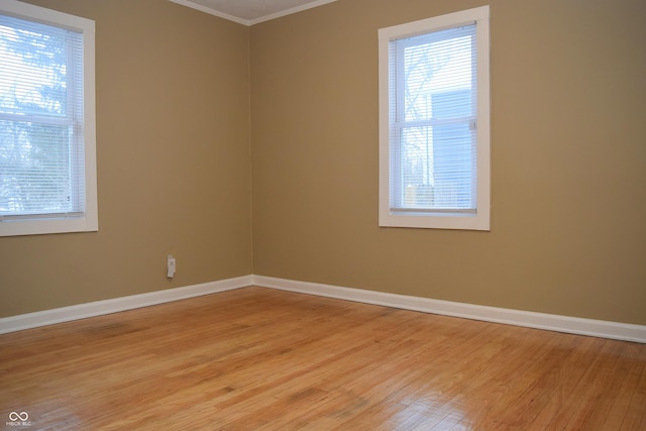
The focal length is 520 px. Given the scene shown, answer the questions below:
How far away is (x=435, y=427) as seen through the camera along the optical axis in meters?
2.20

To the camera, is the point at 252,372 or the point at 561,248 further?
the point at 561,248

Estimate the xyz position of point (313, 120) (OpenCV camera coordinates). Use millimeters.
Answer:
(-92, -907, 5004)

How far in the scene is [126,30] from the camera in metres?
4.37

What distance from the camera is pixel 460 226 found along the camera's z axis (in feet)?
13.4

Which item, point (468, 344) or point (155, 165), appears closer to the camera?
point (468, 344)

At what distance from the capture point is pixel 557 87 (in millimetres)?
3635

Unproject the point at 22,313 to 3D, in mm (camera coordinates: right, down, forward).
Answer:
(-2187, 713, 3812)

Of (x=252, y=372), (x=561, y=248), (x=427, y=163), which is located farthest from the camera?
(x=427, y=163)

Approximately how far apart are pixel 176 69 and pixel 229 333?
2513mm

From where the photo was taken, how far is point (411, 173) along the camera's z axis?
4.41 metres

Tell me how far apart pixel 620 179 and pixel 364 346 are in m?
1.99

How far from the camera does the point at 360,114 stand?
4660mm

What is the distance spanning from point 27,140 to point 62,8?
1.04 meters

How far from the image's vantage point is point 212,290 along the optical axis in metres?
5.11

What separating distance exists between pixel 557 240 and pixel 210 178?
314 cm

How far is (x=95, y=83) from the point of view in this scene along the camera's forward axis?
417 cm

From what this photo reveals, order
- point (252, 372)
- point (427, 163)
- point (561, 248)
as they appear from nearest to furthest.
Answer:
point (252, 372) < point (561, 248) < point (427, 163)

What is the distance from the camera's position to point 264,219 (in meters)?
5.41

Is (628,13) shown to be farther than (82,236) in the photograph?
No

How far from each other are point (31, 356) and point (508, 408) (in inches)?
108

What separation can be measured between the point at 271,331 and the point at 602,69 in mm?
2867

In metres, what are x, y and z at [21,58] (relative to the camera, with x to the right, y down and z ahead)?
(-2.19, -1.14, 3.80)
